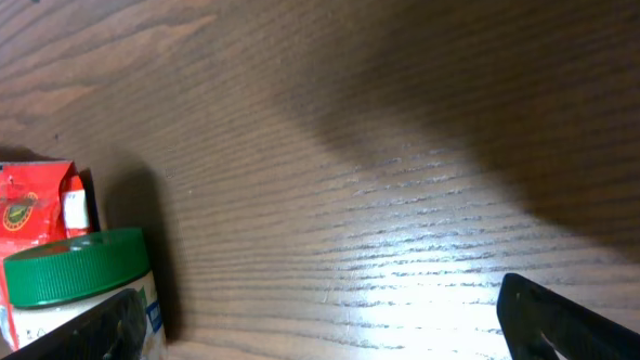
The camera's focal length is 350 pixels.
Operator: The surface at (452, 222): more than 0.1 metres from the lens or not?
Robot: Yes.
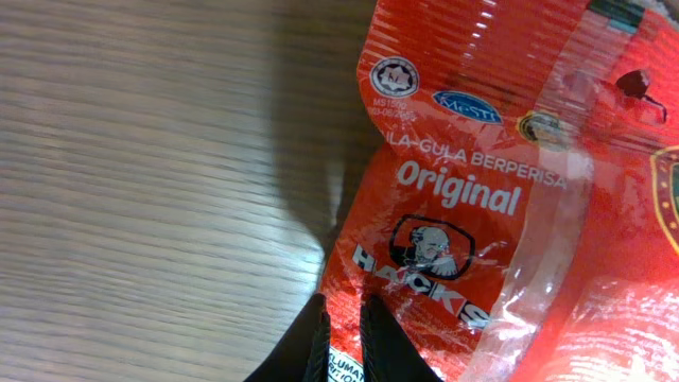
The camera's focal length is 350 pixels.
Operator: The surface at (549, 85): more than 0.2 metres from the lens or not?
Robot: No.
